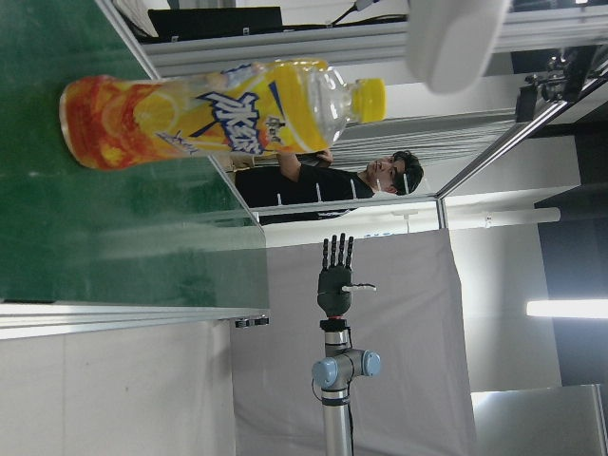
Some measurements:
Q1. Estimate how far from the lens the surface at (333, 35) is.
A1. 63.8 cm

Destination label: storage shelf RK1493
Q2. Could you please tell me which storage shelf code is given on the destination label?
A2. The storage shelf code given is RK1493.

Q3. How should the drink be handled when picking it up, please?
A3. Please grip it gently around the middle so that the plastic isn't crushed.

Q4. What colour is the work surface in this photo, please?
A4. Green

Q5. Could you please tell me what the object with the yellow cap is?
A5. A bottled drink

